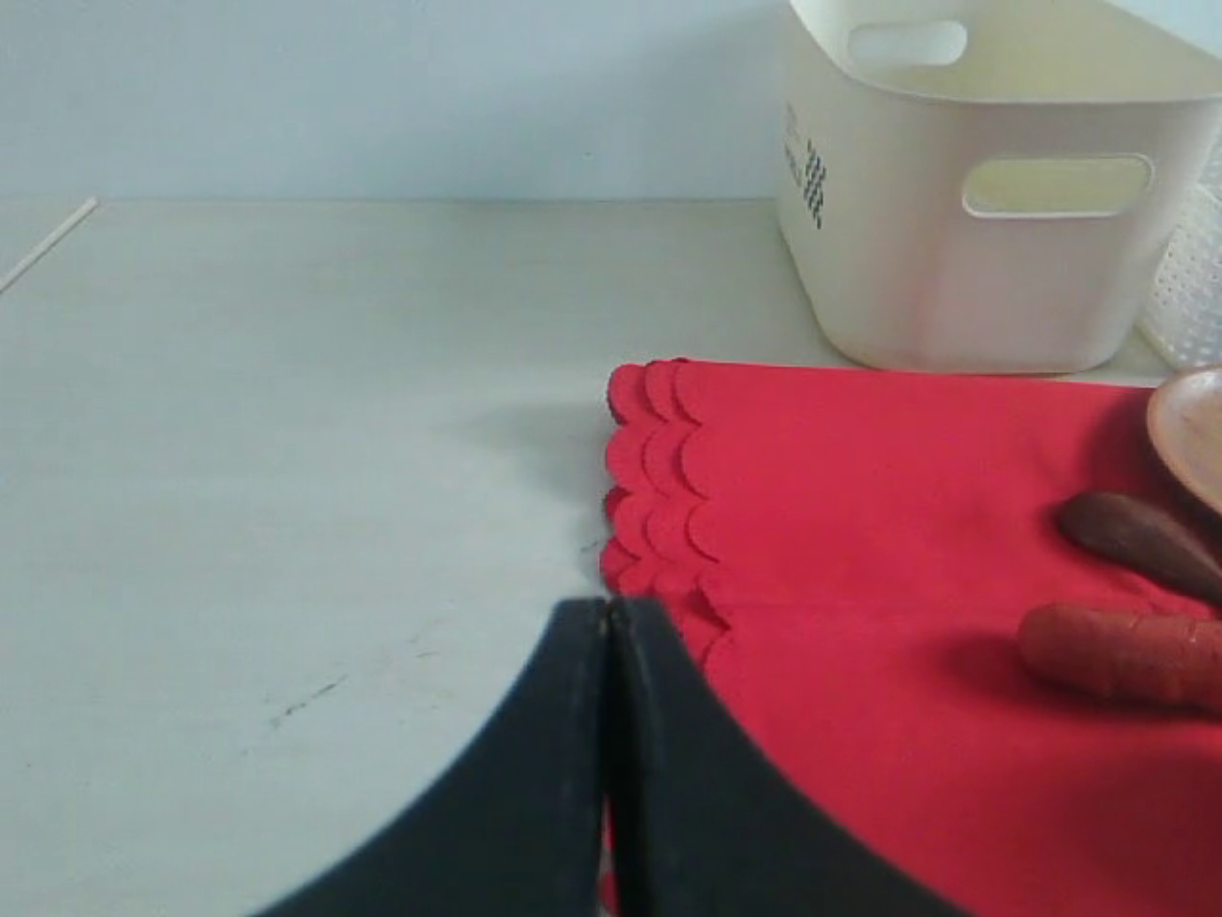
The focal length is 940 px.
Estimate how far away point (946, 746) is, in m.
0.30
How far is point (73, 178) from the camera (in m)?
0.66
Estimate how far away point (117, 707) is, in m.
0.32
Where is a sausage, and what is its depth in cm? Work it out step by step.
Pixel: (1159, 660)
Edge pixels: (1116, 700), (1127, 611)
Size in the image = √((1127 − 1116)² + (700 − 611)²) = 90 px
True size ≈ 2.9 cm
Depth = focal length × true size ÷ size in the image = 940 × 2.9 ÷ 90 = 30.3 cm
